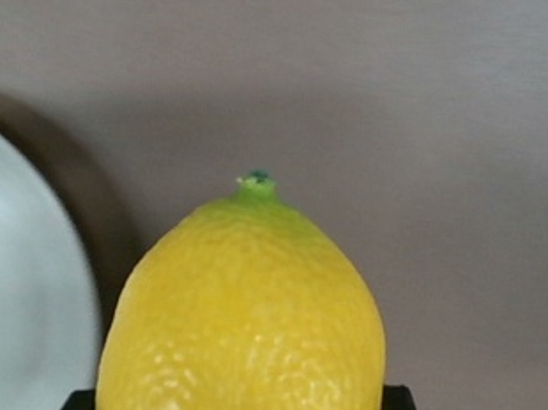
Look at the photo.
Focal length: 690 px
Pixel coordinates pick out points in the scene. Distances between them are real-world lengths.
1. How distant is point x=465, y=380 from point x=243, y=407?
Around 195 mm
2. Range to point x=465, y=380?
Around 292 mm
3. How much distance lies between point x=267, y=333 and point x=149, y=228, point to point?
Around 175 mm
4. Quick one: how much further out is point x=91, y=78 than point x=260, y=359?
Around 161 mm
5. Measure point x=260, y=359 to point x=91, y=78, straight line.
Around 194 mm
